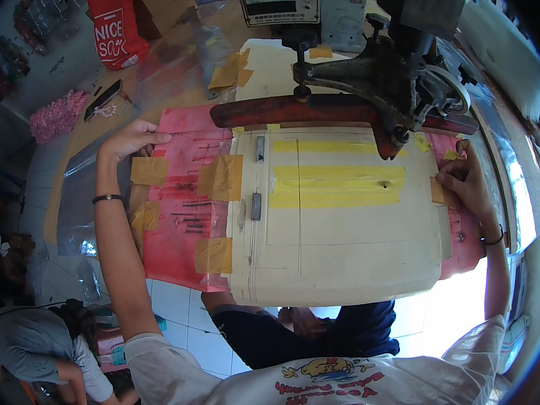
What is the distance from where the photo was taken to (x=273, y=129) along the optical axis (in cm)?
31.1

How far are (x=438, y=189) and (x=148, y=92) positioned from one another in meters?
0.62

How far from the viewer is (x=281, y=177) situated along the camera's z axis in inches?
11.27

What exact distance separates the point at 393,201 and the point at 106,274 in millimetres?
429

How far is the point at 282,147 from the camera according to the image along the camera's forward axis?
300 millimetres

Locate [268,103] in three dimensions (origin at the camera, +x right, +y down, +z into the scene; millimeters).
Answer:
(0, -131, 254)

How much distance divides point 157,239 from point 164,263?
39 mm

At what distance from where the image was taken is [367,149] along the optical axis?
0.29 meters

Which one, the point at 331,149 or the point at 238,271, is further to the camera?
the point at 331,149

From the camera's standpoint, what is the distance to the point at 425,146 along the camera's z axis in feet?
0.90

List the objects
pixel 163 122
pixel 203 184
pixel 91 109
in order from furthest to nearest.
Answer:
1. pixel 91 109
2. pixel 163 122
3. pixel 203 184

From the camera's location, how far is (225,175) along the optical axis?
29.1 centimetres

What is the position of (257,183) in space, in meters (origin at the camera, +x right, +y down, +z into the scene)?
(-0.018, -0.026, 0.286)

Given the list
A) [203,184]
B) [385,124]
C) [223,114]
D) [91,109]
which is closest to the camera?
[385,124]

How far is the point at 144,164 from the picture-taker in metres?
0.31

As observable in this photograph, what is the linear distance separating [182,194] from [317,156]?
208 mm

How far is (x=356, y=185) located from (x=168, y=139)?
31.3 centimetres

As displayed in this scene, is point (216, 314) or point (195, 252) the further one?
point (216, 314)

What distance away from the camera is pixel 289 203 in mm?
274

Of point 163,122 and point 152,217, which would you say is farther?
point 163,122

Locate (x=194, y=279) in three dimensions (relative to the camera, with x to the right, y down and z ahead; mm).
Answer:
(-100, 105, 253)

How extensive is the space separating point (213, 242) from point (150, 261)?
0.376ft

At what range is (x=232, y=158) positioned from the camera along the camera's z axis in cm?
30.0
